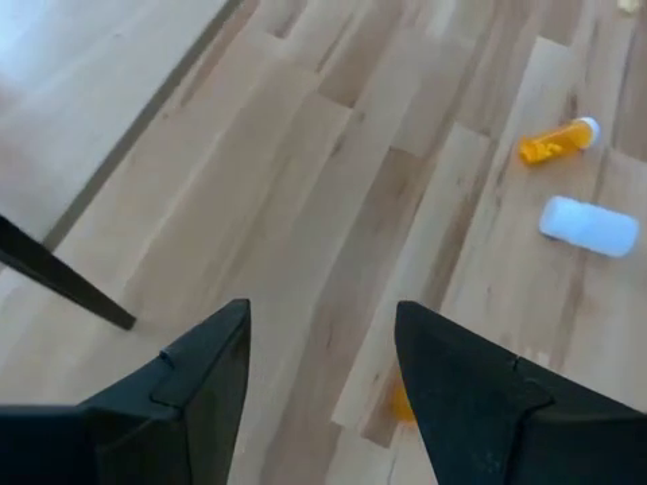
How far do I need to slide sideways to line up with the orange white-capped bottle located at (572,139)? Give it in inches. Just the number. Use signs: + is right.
+9.2
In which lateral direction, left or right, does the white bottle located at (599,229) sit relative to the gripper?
right
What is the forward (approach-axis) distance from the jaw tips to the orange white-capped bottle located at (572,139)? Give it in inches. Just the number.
11.5
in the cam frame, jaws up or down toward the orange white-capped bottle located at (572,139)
up
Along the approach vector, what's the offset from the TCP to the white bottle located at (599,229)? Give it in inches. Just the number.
8.8
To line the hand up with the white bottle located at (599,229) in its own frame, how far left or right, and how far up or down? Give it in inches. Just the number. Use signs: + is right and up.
[+9.0, -1.9]
